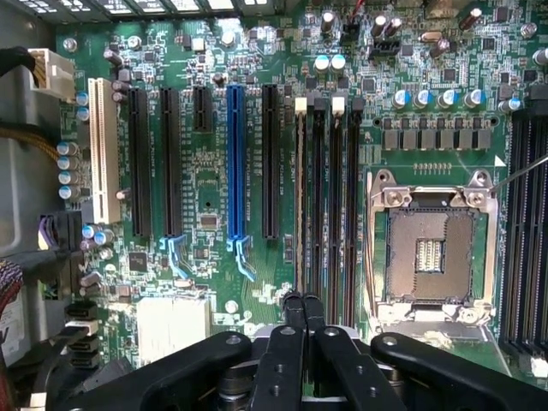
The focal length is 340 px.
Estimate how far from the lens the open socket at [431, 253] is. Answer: 203 mm.
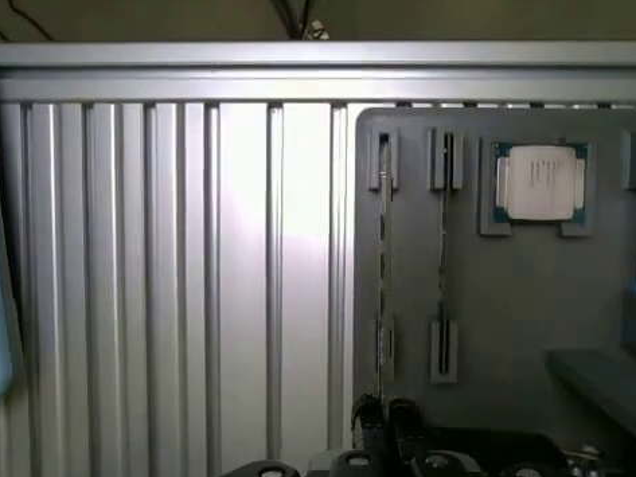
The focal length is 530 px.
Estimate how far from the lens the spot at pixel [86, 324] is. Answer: 341 mm.
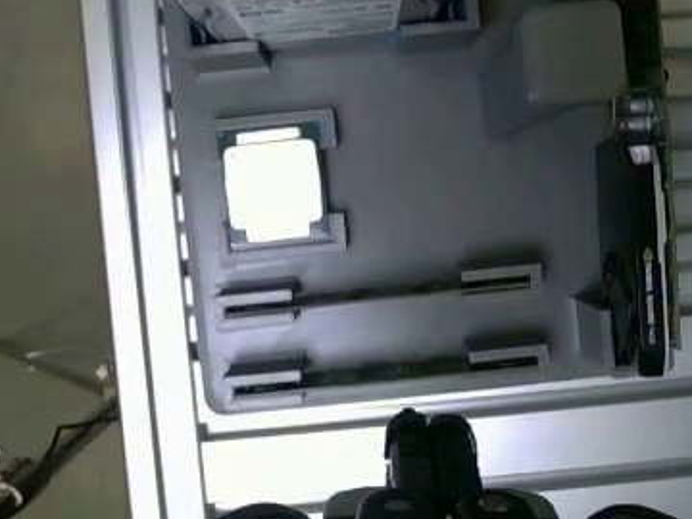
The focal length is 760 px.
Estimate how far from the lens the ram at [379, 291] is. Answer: 349 mm.
